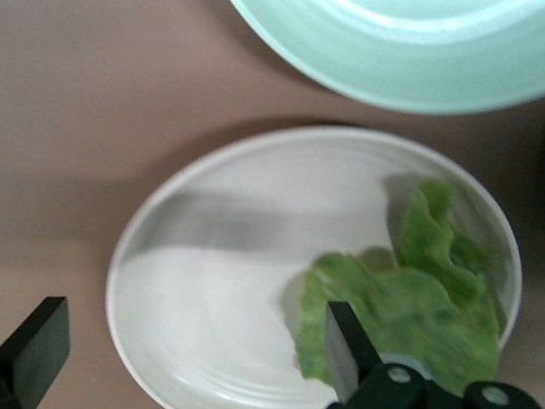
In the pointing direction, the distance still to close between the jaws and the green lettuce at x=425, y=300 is 3.9 centimetres.
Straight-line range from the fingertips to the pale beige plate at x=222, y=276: 6.2 centimetres.
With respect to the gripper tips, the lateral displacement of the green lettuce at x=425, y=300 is 10.4 centimetres right.
